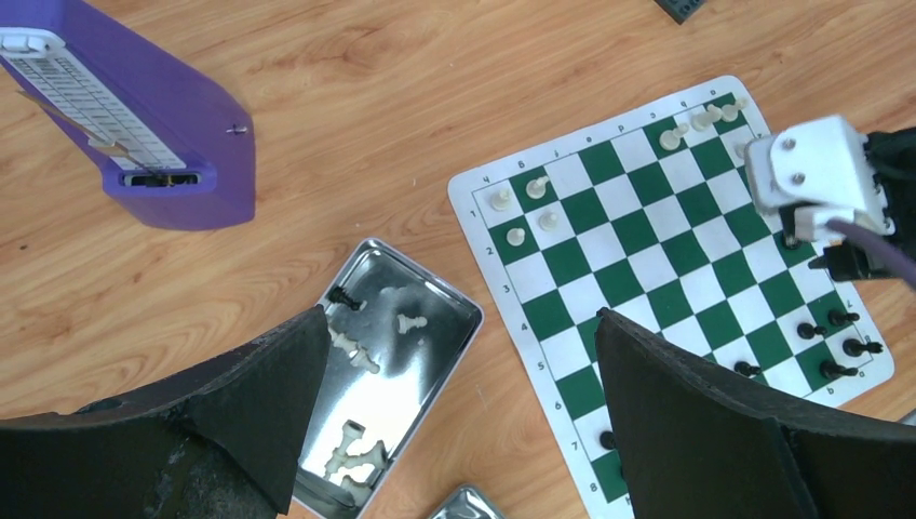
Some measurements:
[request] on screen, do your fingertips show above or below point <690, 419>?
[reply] The fingertips appear above point <690, 419> in the photo.
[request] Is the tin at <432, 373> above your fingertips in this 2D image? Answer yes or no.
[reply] No.
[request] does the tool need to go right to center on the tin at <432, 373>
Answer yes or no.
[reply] No
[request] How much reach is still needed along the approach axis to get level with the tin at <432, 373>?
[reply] 0.098 m or so.
